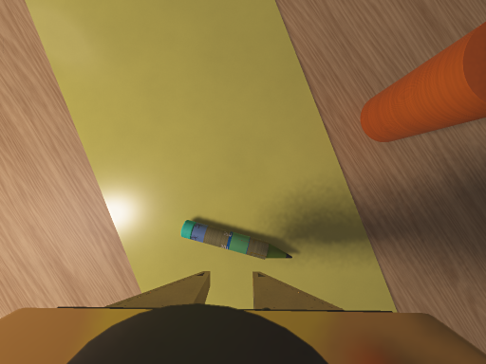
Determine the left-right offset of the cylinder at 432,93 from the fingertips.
For the cylinder at 432,93: 10.3cm right.
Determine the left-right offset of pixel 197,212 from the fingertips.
For pixel 197,212: 3.3cm left.
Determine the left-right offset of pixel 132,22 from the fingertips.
For pixel 132,22: 8.9cm left.
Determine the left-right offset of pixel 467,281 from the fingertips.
For pixel 467,281: 19.2cm right.
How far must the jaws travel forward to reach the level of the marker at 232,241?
3.7cm from the fingertips.
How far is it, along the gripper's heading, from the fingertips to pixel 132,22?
I'd say 4.9cm.
